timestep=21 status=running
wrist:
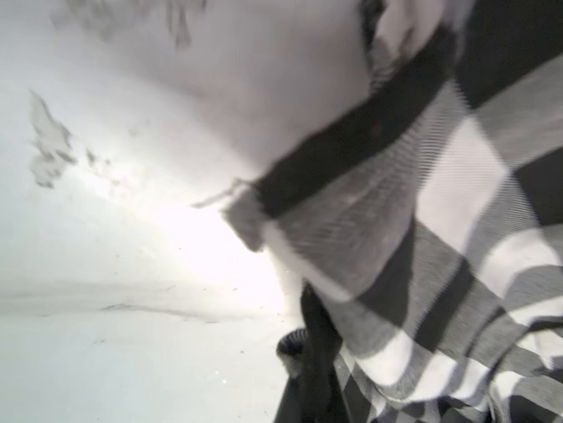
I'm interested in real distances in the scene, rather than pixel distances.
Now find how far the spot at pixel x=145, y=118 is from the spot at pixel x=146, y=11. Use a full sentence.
Between the spot at pixel x=146, y=11 and the spot at pixel x=145, y=118, the distance is 1.2 in.
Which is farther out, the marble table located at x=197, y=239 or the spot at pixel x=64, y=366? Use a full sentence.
Of the marble table located at x=197, y=239 and the spot at pixel x=64, y=366, the one with the larger depth is the spot at pixel x=64, y=366.
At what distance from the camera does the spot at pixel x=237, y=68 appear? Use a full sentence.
Along the camera's viewing axis, the spot at pixel x=237, y=68 is 3.8 in out.
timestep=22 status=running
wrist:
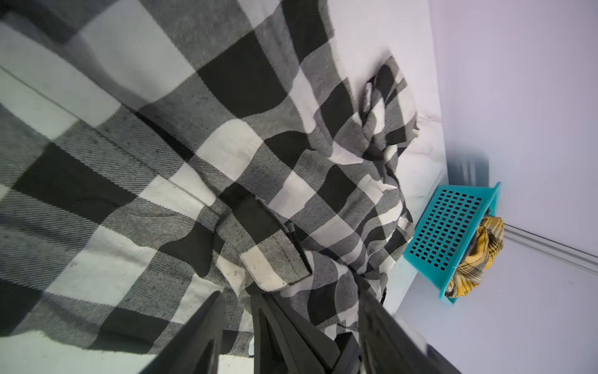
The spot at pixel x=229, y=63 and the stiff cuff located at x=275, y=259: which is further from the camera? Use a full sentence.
Comparing the stiff cuff located at x=275, y=259 and the spot at pixel x=229, y=63, the more distant object is the stiff cuff located at x=275, y=259.
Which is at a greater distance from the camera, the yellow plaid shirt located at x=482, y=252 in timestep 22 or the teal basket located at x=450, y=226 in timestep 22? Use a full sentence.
For the yellow plaid shirt located at x=482, y=252 in timestep 22 versus the teal basket located at x=450, y=226 in timestep 22, the deeper object is the yellow plaid shirt.
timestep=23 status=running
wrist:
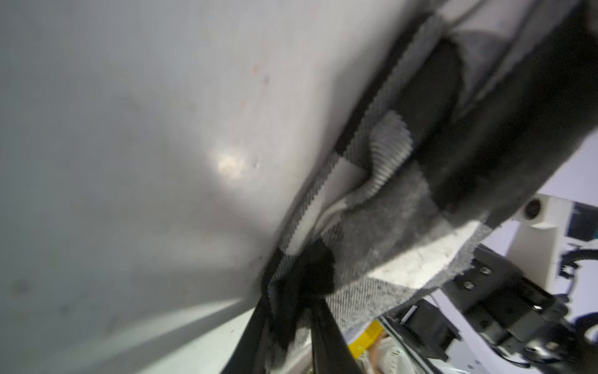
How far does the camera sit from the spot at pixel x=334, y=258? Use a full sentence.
The range from the camera to the spot at pixel x=334, y=258 is 3.1 in.
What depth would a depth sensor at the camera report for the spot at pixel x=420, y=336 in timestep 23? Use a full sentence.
Looking through the camera, the spot at pixel x=420, y=336 in timestep 23 is about 15.6 in away.
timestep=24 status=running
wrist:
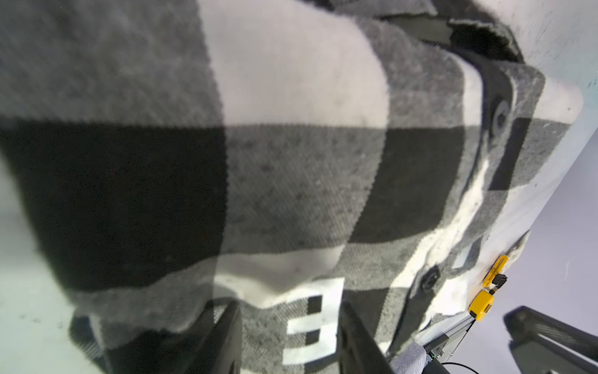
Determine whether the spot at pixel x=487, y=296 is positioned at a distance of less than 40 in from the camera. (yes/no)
yes
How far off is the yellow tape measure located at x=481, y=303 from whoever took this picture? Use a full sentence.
The photo places the yellow tape measure located at x=481, y=303 at a depth of 21.6 in.
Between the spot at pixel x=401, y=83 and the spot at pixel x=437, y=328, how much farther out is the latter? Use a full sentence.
The distance from the camera to the spot at pixel x=437, y=328 exceeds that to the spot at pixel x=401, y=83 by 16.4 in.
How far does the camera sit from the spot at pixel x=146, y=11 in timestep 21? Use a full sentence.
The spot at pixel x=146, y=11 in timestep 21 appears at a camera distance of 3.4 in.
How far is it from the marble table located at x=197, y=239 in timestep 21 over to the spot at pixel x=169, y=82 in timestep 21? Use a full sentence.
A straight line from the marble table located at x=197, y=239 in timestep 21 to the spot at pixel x=169, y=82 in timestep 21 would be 2.3 in long.
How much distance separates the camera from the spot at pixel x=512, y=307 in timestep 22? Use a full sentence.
The spot at pixel x=512, y=307 in timestep 22 is at a depth of 22.7 in.
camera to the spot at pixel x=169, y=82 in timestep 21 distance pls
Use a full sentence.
The camera is separated from the spot at pixel x=169, y=82 in timestep 21 by 3.8 in.
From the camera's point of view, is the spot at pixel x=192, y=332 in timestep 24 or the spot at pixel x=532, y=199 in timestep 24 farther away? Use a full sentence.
Seen from the camera, of the spot at pixel x=532, y=199 in timestep 24 and the spot at pixel x=192, y=332 in timestep 24 the further one is the spot at pixel x=532, y=199 in timestep 24.
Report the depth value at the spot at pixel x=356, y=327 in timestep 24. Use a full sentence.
The spot at pixel x=356, y=327 in timestep 24 appears at a camera distance of 3.2 in.
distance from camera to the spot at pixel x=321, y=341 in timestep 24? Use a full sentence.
The range from the camera to the spot at pixel x=321, y=341 in timestep 24 is 4.7 in.
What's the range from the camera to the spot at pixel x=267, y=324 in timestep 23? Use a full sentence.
From where the picture was taken, the spot at pixel x=267, y=324 in timestep 23 is about 3.0 in away.
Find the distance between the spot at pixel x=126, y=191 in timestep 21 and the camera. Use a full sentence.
The spot at pixel x=126, y=191 in timestep 21 has a depth from the camera of 4.4 in.
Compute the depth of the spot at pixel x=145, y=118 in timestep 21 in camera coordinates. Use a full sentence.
Seen from the camera, the spot at pixel x=145, y=118 in timestep 21 lies at a depth of 4.0 in.
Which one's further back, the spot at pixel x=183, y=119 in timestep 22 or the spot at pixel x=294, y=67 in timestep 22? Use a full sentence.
Measured from the camera, the farther of the spot at pixel x=183, y=119 in timestep 22 and the spot at pixel x=294, y=67 in timestep 22 is the spot at pixel x=294, y=67 in timestep 22.
